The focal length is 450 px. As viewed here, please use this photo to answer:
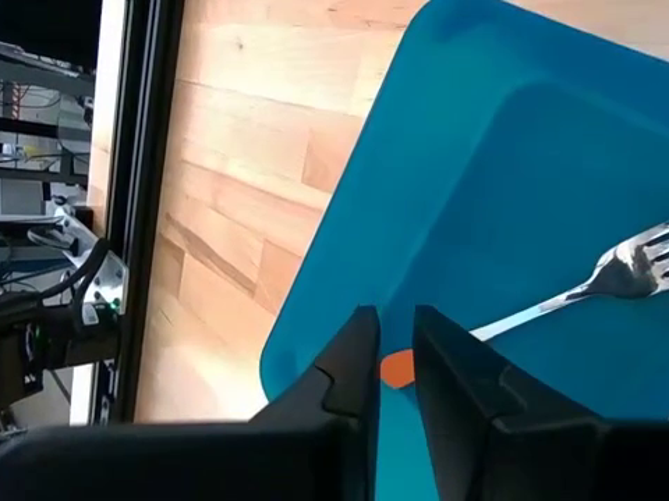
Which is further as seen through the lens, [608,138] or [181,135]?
[181,135]

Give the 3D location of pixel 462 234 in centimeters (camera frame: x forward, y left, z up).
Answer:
(21.3, -6.0, 0.8)

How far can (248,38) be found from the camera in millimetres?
331

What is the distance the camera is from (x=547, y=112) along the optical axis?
0.601 ft

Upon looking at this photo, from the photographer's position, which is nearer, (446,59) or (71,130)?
(446,59)

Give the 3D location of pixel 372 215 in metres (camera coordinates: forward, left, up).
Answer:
(0.201, -0.017, 0.016)

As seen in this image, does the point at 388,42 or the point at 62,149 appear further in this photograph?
the point at 62,149

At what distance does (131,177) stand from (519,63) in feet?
1.252

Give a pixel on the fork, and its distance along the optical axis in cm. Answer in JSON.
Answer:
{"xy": [668, 251], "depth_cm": 15.6}

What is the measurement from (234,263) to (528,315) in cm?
23.1

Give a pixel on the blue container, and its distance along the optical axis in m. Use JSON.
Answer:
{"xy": [499, 166], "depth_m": 0.199}

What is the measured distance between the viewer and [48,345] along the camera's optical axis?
0.424 meters

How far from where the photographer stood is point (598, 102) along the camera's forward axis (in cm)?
16.9

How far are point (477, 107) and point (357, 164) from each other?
0.061 metres

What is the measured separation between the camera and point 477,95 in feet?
0.612

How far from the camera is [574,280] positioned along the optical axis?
0.180m

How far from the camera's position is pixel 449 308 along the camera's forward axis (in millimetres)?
219

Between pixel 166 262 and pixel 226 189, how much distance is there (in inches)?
4.80

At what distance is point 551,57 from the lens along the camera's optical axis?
6.37 inches
